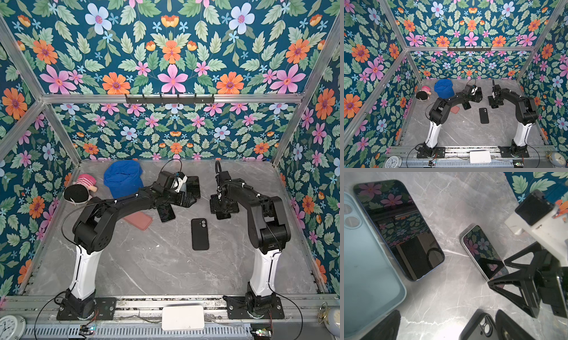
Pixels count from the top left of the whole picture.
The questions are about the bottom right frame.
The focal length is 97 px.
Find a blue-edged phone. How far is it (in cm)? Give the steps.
Position in the image: (399, 229)
Edge pixels: (381, 235), (419, 211)
Apparent size = sqrt((419 - 381)^2 + (235 - 211)^2) = 45 px
True size: about 7.2 cm
Depth = focal length * true size / apparent size = 97 * 7.2 / 45 = 15.5 cm
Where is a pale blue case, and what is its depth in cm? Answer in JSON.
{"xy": [352, 265], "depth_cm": 11.8}
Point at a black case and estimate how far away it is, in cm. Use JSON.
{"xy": [479, 331], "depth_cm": 18.0}
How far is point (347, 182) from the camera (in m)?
0.133
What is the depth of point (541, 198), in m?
0.103
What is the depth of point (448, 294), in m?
0.168
